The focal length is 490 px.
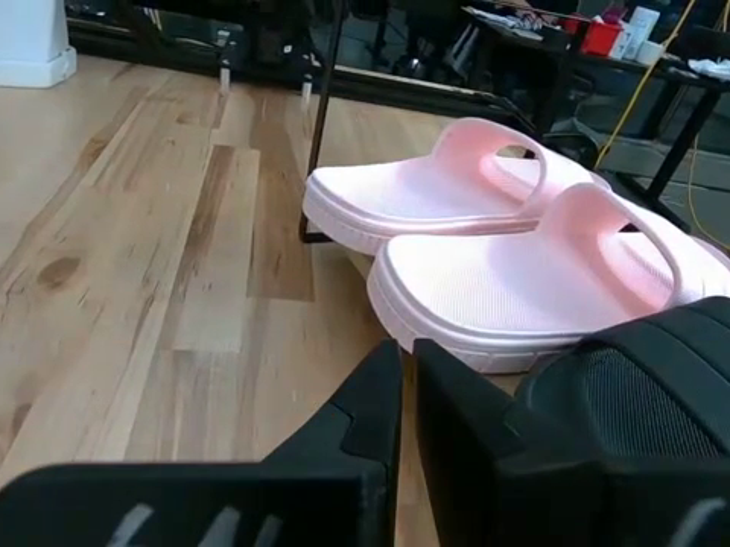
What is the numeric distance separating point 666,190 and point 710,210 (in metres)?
0.298

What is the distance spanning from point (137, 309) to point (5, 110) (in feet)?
1.044

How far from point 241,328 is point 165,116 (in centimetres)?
33.6

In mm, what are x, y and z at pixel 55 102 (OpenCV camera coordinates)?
(-309, -171, 488)

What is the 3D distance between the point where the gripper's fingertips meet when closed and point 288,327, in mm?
194

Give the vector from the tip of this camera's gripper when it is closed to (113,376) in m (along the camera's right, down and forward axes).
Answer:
(-0.134, 0.032, 0.132)

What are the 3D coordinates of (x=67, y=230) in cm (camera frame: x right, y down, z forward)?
(-19.6, -2.9, 32.3)

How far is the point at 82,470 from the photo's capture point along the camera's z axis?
36mm

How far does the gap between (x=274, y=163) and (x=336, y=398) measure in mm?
427

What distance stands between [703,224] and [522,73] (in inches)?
59.86

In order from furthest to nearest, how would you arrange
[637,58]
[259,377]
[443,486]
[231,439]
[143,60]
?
1. [637,58]
2. [143,60]
3. [259,377]
4. [231,439]
5. [443,486]

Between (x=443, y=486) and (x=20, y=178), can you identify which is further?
(x=20, y=178)

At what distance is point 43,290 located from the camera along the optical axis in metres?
0.273

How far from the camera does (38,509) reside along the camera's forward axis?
1.42 inches

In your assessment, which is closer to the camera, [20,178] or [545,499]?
[545,499]

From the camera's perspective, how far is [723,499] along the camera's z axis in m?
0.036

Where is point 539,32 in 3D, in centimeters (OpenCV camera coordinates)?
(80.7, -111.7, 227.2)

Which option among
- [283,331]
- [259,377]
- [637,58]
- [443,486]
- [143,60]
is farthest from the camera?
[637,58]

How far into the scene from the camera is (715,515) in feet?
0.121

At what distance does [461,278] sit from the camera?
259 millimetres

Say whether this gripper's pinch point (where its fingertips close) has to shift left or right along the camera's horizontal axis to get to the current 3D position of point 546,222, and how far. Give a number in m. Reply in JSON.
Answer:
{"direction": "right", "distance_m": 0.103}

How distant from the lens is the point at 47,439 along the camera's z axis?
0.209 m

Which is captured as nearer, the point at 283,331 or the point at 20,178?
the point at 283,331

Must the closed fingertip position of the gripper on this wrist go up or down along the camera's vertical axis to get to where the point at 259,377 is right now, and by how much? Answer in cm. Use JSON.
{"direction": "down", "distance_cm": 3.6}

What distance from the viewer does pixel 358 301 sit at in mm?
327

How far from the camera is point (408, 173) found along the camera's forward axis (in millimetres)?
331
